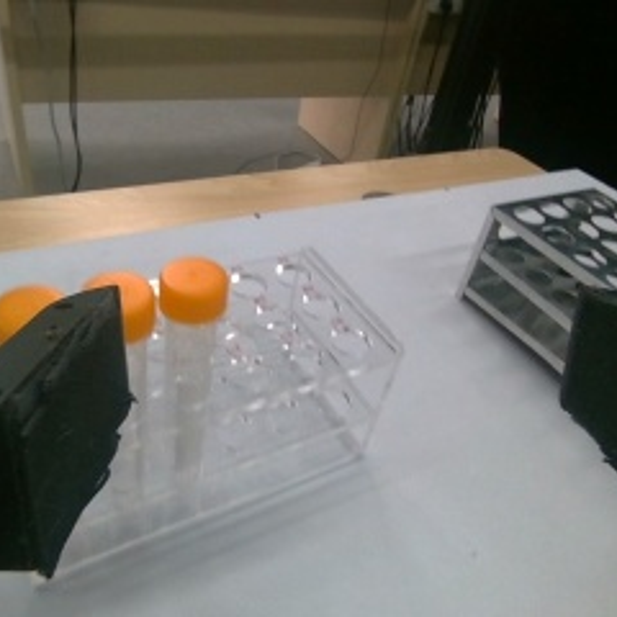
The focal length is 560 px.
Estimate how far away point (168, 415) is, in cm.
19.1
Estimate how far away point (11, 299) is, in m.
0.15
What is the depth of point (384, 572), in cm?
23.0
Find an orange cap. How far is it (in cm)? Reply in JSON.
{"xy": [191, 276], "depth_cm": 16.7}
